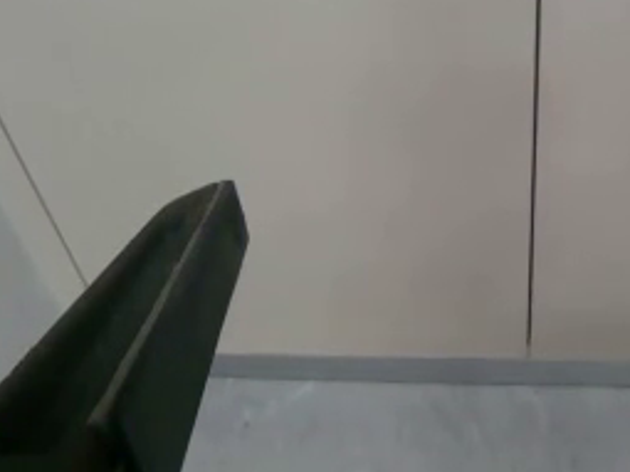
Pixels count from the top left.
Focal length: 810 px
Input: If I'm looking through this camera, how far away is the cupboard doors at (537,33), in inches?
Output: 20.0 inches
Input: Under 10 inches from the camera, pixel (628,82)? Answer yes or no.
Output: no
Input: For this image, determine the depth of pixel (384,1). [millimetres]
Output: 514 millimetres
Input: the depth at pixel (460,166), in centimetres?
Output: 59.5 centimetres
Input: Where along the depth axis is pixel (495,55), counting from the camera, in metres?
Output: 0.523 metres
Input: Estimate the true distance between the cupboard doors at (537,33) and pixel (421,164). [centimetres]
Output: 13.7 centimetres
